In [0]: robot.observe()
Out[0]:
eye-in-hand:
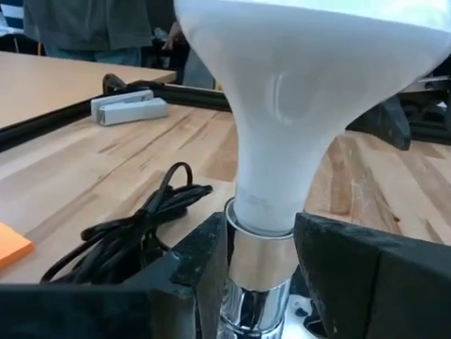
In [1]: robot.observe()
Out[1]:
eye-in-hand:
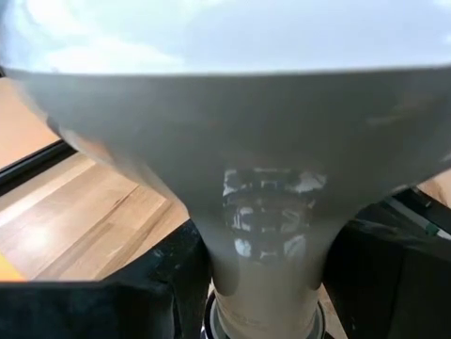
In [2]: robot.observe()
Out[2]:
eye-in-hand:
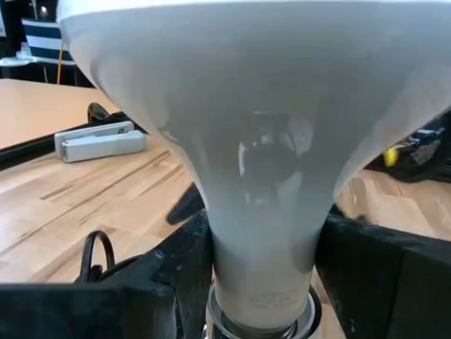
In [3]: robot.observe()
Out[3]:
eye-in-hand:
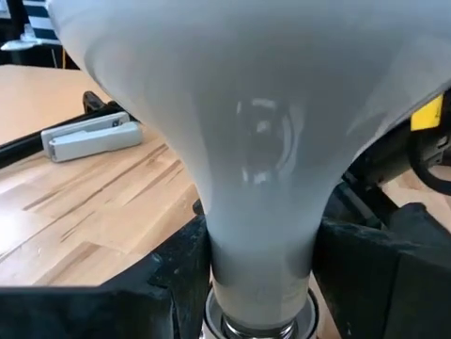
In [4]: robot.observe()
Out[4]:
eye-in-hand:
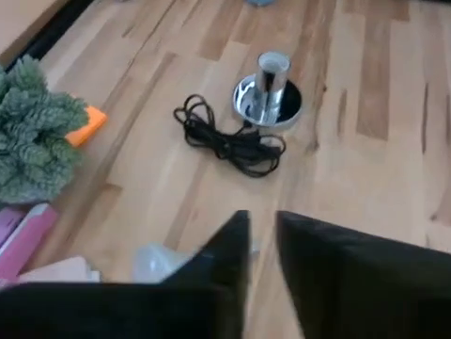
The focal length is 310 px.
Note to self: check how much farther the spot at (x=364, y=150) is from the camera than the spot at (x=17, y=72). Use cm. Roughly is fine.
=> around 11 centimeters
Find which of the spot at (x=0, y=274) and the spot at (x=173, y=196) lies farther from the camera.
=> the spot at (x=173, y=196)
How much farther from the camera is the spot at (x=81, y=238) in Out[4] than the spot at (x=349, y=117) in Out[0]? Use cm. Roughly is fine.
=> 23 centimeters
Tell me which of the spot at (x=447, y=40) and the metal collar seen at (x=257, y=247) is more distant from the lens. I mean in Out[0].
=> the metal collar seen at (x=257, y=247)
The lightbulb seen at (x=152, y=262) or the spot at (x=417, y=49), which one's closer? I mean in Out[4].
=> the lightbulb seen at (x=152, y=262)
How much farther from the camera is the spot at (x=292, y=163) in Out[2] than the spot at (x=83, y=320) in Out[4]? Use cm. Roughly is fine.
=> 3 centimeters
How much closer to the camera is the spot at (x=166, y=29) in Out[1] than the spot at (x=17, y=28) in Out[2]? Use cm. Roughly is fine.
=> 288 centimeters
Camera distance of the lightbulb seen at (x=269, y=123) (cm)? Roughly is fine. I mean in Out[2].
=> around 6 centimeters
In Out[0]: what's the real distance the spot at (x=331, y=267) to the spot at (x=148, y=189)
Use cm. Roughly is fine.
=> around 26 centimeters
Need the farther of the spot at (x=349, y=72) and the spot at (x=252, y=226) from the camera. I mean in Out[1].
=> the spot at (x=252, y=226)
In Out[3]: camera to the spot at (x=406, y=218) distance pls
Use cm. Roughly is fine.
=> around 12 centimeters
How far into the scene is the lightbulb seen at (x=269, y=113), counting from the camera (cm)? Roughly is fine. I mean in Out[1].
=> around 5 centimeters
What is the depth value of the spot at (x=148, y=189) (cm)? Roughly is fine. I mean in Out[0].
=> around 31 centimeters
